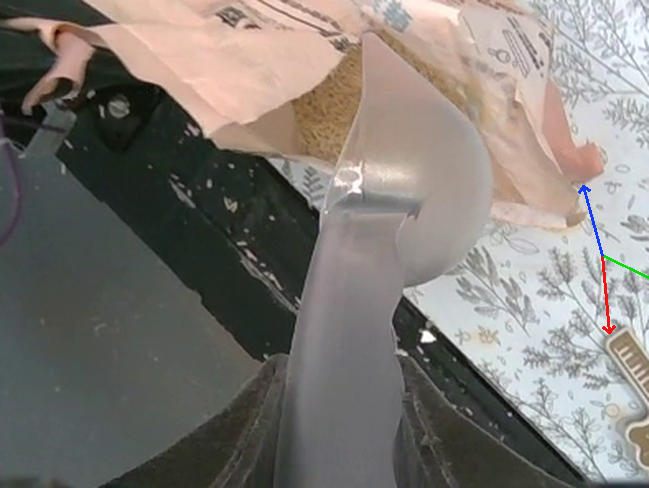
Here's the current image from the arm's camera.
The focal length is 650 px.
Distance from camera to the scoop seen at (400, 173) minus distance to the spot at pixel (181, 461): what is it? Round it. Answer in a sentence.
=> Relative to the spot at pixel (181, 461), the scoop seen at (400, 173) is further back by 0.08 m.
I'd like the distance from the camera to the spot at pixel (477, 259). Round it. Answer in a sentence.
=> The spot at pixel (477, 259) is at a depth of 0.45 m.
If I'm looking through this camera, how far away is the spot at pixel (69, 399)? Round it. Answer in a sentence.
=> The spot at pixel (69, 399) has a depth from the camera of 0.59 m.
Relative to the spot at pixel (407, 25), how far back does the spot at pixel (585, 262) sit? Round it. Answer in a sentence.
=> From the viewpoint, the spot at pixel (585, 262) is farther than the spot at pixel (407, 25) by approximately 0.14 m.
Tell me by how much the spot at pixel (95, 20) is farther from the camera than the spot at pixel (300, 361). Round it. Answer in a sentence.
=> The spot at pixel (95, 20) is farther from the camera than the spot at pixel (300, 361) by 0.13 m.
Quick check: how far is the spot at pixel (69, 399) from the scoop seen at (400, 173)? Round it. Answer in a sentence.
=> The 3D distance between the spot at pixel (69, 399) and the scoop seen at (400, 173) comes to 0.52 m.
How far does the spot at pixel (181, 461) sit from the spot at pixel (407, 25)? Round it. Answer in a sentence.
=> The Euclidean distance from the spot at pixel (407, 25) to the spot at pixel (181, 461) measures 0.24 m.
